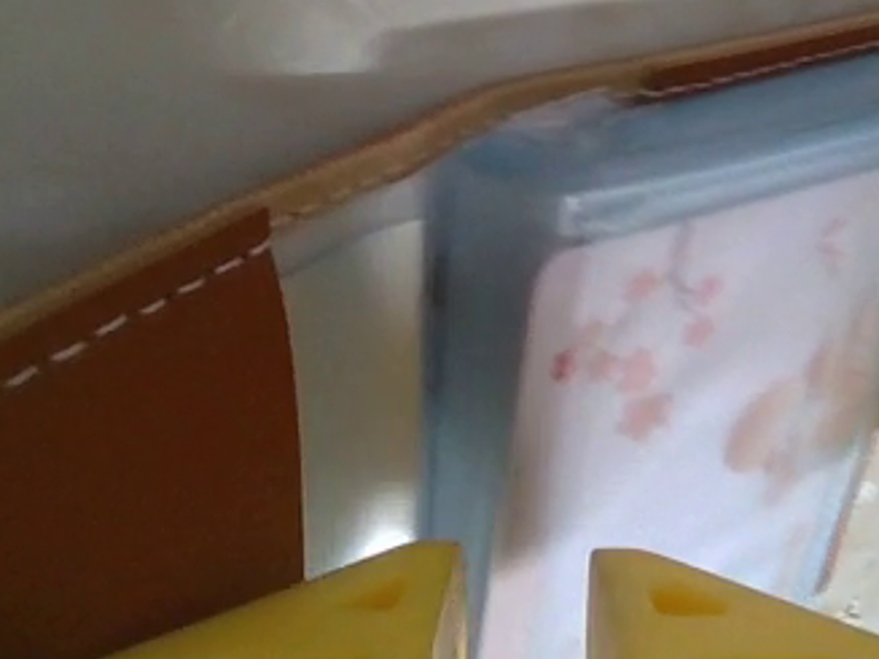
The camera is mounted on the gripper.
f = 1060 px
how to center the jaws on the card holder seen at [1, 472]? left or right, up or down, how much
I need it in centimetres. -> 3.5 to the left, 2.6 up
how to center the jaws on the top credit card? left or right, up or down, how much
I need it in centimetres. -> 1.9 to the right, 1.6 up
How far ahead of your fingertips is the top credit card, counting only the way the gripper faces? I need it in centimetres. -> 1.8
